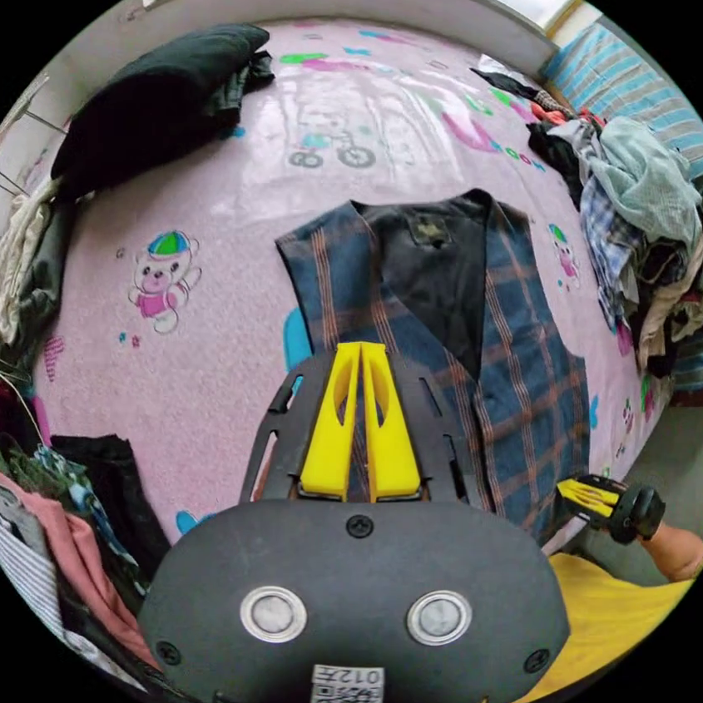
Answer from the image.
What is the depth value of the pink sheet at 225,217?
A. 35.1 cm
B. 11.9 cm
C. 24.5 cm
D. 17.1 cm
C
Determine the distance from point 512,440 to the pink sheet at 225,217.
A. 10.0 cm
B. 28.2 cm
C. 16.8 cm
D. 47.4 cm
D
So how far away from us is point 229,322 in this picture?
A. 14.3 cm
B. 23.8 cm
B
